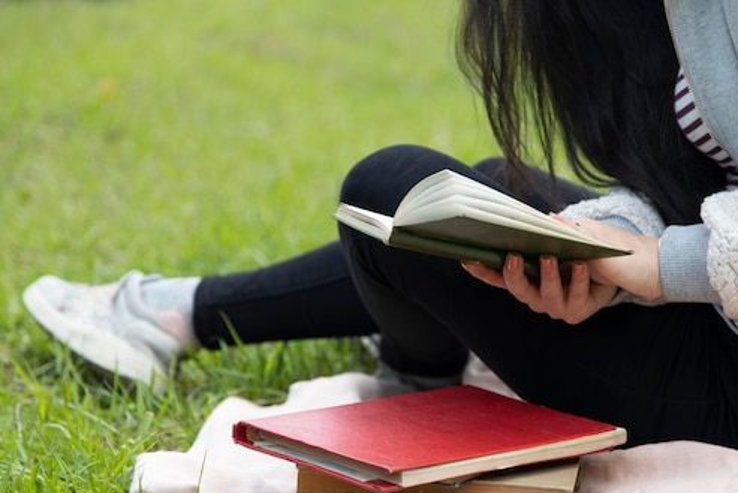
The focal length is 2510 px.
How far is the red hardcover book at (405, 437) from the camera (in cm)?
218.0
